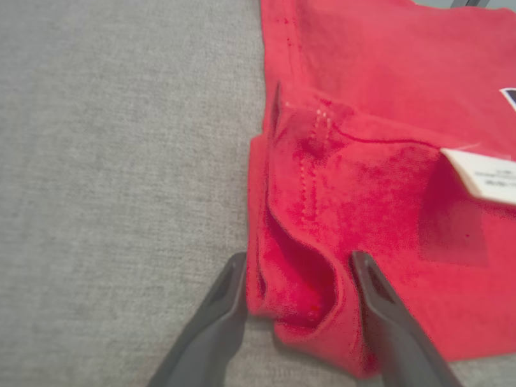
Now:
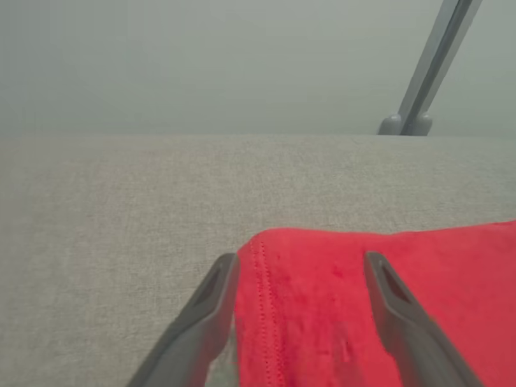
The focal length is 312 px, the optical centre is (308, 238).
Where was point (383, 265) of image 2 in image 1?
on the gripper
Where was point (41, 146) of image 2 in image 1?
out of view
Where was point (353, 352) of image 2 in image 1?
[385, 71]
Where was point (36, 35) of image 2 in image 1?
out of view
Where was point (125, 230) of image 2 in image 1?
out of view
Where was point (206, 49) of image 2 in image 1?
out of view
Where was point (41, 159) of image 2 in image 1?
out of view
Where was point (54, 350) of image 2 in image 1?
[112, 19]
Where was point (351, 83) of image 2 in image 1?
out of view
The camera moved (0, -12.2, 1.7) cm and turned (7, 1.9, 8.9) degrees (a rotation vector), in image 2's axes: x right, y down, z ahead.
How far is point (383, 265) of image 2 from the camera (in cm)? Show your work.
Match in image 1: it moves with the camera, so can't triangulate
Estimated depth ≈ 9.7 cm
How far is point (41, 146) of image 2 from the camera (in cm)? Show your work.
Match in image 1: out of view, so can't triangulate
Estimated depth ≈ 23.1 cm
